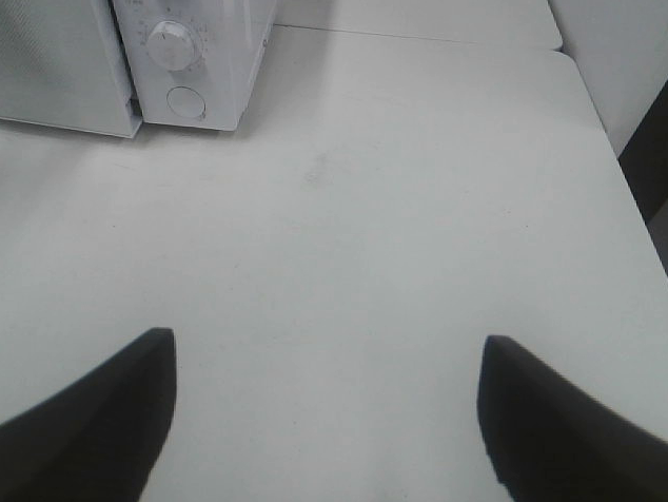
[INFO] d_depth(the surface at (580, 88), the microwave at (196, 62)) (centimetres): 15.6
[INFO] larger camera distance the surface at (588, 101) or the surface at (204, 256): surface at (588, 101)
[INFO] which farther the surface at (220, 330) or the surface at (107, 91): surface at (107, 91)
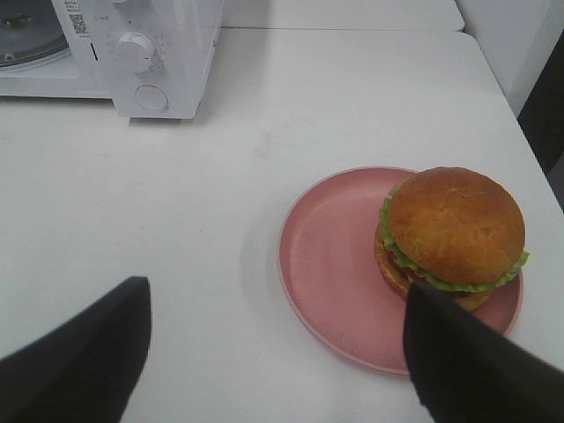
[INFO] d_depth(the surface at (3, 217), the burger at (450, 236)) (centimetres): 13.5
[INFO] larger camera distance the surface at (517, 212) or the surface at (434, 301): surface at (517, 212)
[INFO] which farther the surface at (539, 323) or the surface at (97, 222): surface at (97, 222)
